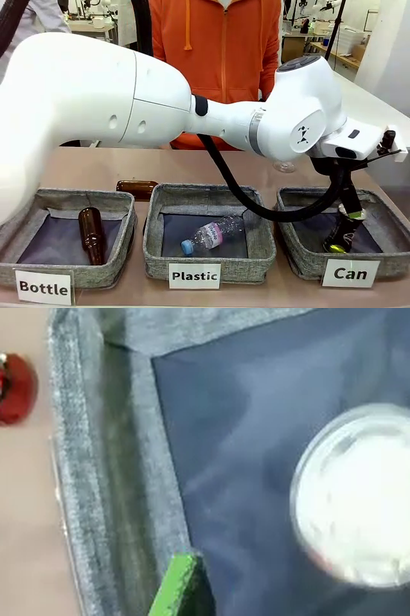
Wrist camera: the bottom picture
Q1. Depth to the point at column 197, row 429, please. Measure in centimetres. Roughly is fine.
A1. ~32 cm

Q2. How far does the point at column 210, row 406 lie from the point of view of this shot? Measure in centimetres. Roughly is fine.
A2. ~32 cm

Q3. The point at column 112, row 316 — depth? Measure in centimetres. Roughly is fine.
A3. ~31 cm

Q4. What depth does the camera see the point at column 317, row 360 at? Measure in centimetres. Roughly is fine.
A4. ~30 cm

